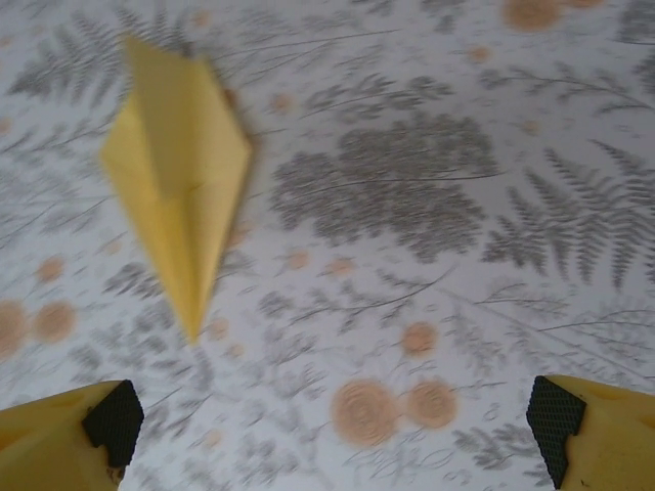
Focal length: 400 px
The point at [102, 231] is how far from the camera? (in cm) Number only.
28.8
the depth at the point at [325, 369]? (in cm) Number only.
25.0
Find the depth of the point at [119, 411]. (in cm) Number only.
8.6
